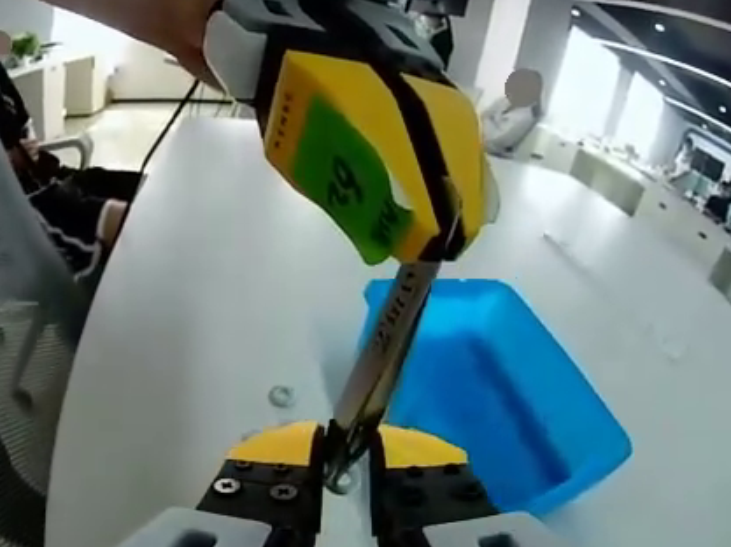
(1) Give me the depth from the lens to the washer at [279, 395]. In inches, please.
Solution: 8.0 in
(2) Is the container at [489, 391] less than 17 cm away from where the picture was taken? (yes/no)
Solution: no
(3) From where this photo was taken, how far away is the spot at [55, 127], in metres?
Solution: 2.189 m
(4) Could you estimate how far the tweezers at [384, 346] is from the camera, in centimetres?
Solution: 8.2 cm
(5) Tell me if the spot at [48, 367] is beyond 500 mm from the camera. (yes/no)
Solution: no
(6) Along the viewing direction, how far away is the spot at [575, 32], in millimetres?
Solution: 3391 mm
